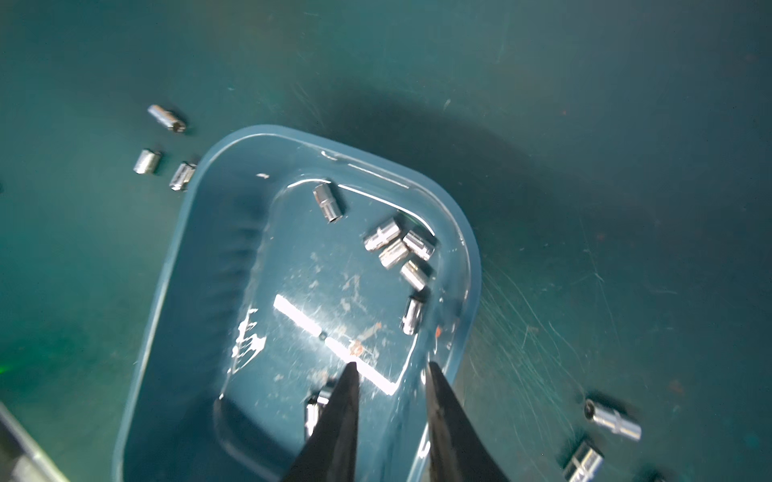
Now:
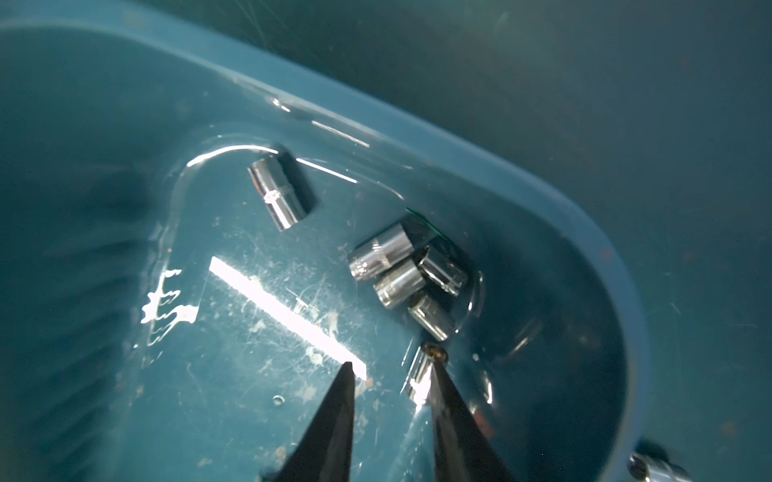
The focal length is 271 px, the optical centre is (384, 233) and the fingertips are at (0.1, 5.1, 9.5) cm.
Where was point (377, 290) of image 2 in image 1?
[380, 258]
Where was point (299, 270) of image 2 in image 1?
[337, 248]
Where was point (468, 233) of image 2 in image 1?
[432, 221]
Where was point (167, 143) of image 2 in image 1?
[276, 179]
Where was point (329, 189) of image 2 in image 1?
[355, 201]
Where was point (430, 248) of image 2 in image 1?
[410, 231]
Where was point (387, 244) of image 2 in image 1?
[384, 229]
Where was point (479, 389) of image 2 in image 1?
[442, 320]
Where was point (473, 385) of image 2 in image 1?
[439, 318]
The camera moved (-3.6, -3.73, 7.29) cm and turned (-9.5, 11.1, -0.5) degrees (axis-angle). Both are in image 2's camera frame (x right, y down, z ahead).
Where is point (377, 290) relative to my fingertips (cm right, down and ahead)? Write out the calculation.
In image 1: (380, 258)
Lens distortion: small
Corrected for the turn = (380, 258) rotated by (9.5, -11.1, 0.5) degrees = (327, 213)
Disparity in y = 213 - 290 = -77 px
Pixels from centre = 213 - 233 = -20 px
Depth = (focal length * move down - pixels from centre * move ahead) / disparity = (271 * (-3.73) - (-20) * 7.29) / (-77) = (-1010.83 - (-145.8)) / (-77) = -865.03 / (-77) = 11.2 cm
Right of the camera ~ -0.3 cm
Down from the camera ~ 2.2 cm
Offset = (right, down, depth) - fingertips = (-0.3, 2.2, 11.2) - (0.1, 5.1, 9.5) = (-0.4, -2.9, 1.7) cm
If I closed now, would that point be between the fingertips? no
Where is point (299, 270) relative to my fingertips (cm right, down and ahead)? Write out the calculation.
In image 1: (337, 248)
Lens distortion: small
Corrected for the turn = (337, 248) rotated by (9.5, -11.1, 0.5) degrees = (280, 202)
Disparity in y = 202 - 270 = -68 px
Pixels from centre = 202 - 233 = -31 px
Depth = (focal length * move down - pixels from centre * move ahead) / disparity = (271 * (-3.73) - (-31) * 7.29) / (-68) = (-1010.83 - (-225.99)) / (-68) = -784.84 / (-68) = 11.5 cm
Right of the camera = (x - centre x) * depth / focal length = (299 - 384) * 11.5 / 271 = -3.6 cm
Down from the camera = (y - centre y) * depth / focal length = (270 - 233) * 11.5 / 271 = 1.6 cm
Offset = (right, down, depth) - fingertips = (-3.6, 1.6, 11.5) - (0.1, 5.1, 9.5) = (-3.7, -3.5, 2.0) cm
If I closed now, would that point be between the fingertips? no
